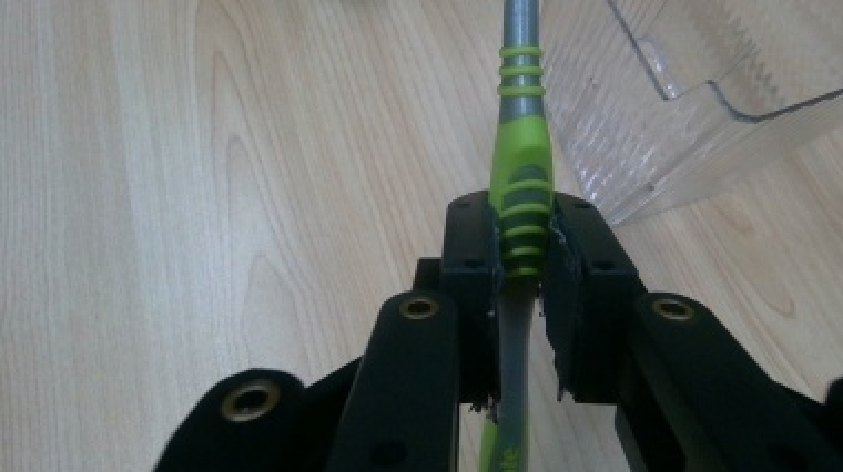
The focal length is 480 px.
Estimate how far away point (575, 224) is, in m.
0.089
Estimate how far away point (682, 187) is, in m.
0.188
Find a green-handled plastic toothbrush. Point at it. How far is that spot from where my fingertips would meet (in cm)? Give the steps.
Where the fingertips would meet: at (507, 240), depth ≈ 11.2 cm
Green-handled plastic toothbrush: at (520, 176), depth ≈ 9.4 cm
Ahead = object depth - fingertip depth = 9.4 - 11.2 = -1.8 cm
Right of the fingertips ≈ 0.1 cm
Down from the fingertips ≈ -1.4 cm
Total distance = sqrt(ahead^2 + right^2 + down^2) = sqrt((-1.8)^2 + 0.1^2 + (-1.4)^2) = 2.3 cm
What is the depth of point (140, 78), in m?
0.230
